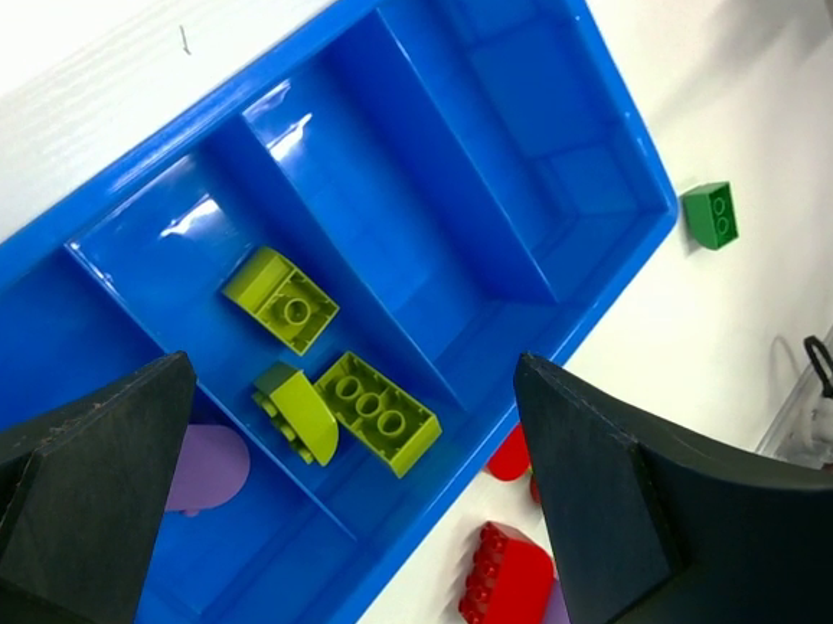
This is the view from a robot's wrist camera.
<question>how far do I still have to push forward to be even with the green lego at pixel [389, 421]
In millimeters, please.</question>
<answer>Moving straight along its axis, the tool tip reaches the level of the green lego at pixel [389, 421] after 50 mm.</answer>
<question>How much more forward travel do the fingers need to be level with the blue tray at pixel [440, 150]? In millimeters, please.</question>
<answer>The forward offset of the blue tray at pixel [440, 150] from the gripper's fingertips along the tool axis is 160 mm.</answer>
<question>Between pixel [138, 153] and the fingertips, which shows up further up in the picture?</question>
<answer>Pixel [138, 153] is further up in the picture.</answer>
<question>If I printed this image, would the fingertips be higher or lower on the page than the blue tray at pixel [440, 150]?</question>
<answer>The fingertips are lower in the image.</answer>
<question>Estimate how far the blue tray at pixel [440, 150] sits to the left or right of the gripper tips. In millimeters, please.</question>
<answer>To be in line with the blue tray at pixel [440, 150], the fingertips should slide 40 mm to the right.</answer>
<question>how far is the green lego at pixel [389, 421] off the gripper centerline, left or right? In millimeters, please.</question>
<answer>The side-to-side move that centers the gripper on the green lego at pixel [389, 421] is 13 mm to the right.</answer>
